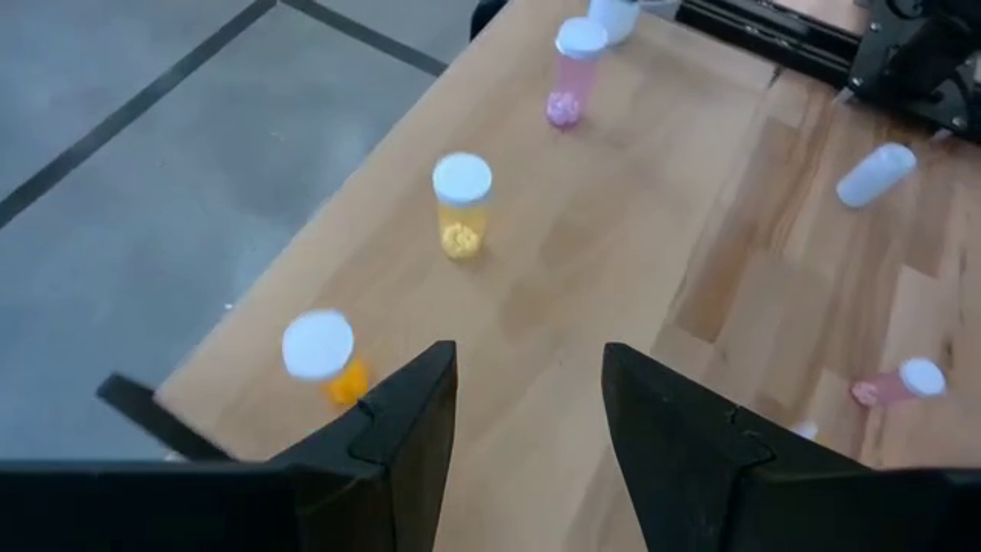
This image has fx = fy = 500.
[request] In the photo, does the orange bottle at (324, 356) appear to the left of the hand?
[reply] Yes
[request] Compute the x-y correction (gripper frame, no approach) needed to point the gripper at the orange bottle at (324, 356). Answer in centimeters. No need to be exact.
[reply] 7 centimeters left, 3 centimeters down
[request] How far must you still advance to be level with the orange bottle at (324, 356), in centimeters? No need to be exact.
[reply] 6 centimeters
